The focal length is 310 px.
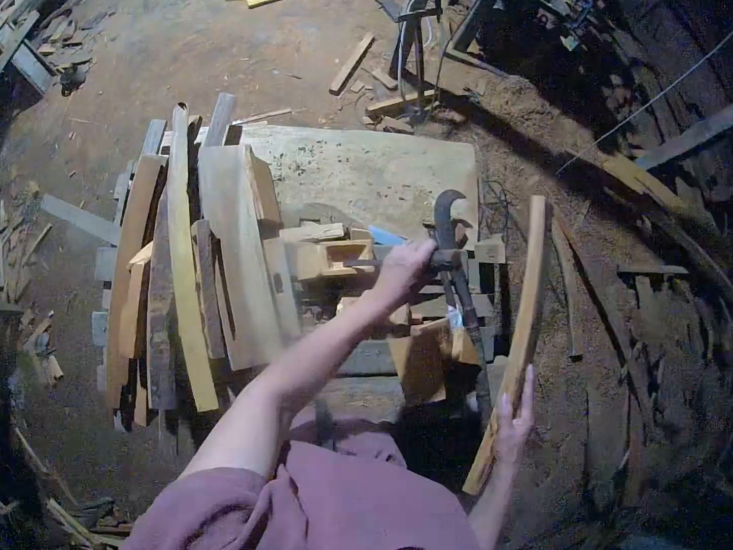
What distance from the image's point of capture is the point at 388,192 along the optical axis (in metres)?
0.71

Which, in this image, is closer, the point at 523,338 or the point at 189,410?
the point at 523,338

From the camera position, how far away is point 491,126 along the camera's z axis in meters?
1.59

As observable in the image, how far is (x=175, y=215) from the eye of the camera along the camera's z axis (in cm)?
50.9

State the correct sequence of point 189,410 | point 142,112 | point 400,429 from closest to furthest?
1. point 189,410
2. point 400,429
3. point 142,112

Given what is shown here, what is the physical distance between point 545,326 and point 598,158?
1.38 metres

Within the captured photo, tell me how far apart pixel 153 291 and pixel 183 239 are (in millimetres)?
118

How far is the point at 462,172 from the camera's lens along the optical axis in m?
0.77

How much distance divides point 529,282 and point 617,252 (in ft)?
5.84

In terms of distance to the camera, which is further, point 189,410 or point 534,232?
point 189,410

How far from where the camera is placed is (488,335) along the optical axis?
663 mm

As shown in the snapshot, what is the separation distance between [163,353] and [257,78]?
1.49m

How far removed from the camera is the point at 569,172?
1.68 metres

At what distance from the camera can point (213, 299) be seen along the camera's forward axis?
507 millimetres

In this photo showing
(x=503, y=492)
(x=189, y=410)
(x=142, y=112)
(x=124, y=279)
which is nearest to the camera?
(x=503, y=492)

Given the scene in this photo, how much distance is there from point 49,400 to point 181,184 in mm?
1649

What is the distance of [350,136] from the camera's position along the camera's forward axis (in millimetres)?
718

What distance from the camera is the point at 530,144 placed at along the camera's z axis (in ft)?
5.38

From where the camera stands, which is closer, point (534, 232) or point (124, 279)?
point (534, 232)

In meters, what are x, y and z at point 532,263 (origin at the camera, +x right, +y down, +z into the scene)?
(0.221, -0.014, 0.373)

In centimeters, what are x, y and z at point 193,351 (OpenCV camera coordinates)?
(-31.3, 14.4, 50.0)

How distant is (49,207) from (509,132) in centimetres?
220.8

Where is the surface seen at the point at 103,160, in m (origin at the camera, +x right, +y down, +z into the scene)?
(-1.365, -0.608, 1.122)
